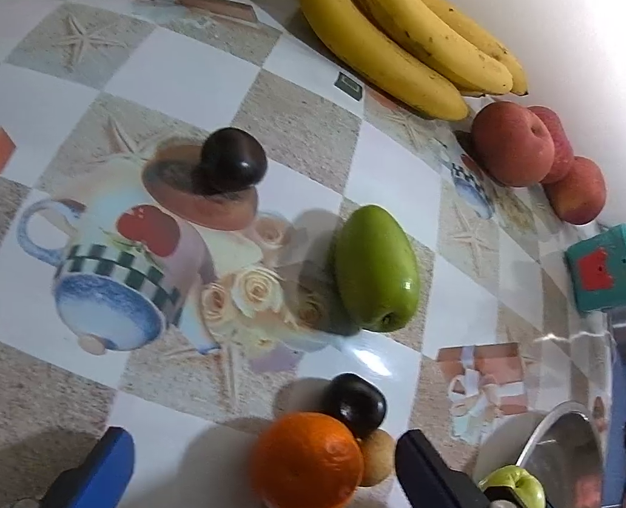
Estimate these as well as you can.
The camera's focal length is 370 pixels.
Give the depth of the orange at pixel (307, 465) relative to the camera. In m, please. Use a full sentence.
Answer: The camera depth at the orange at pixel (307, 465) is 0.104m.
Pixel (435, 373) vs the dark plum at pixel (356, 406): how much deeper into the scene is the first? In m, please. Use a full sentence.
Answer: The depth gap between the dark plum at pixel (356, 406) and the farther pixel (435, 373) is 0.054m.
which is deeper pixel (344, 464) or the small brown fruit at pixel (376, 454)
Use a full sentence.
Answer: Depth comparison of pixel (344, 464) and the small brown fruit at pixel (376, 454): the farther is the small brown fruit at pixel (376, 454).
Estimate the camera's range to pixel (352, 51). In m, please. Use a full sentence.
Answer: The picture puts pixel (352, 51) at a depth of 0.229m.
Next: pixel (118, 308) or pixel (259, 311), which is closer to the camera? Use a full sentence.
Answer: Between pixel (118, 308) and pixel (259, 311), the one closer to the camera is pixel (118, 308).
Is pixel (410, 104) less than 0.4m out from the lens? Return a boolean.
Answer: True
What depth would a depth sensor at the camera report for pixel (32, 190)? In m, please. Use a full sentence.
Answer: In this image, the depth of pixel (32, 190) is roughly 0.120m.
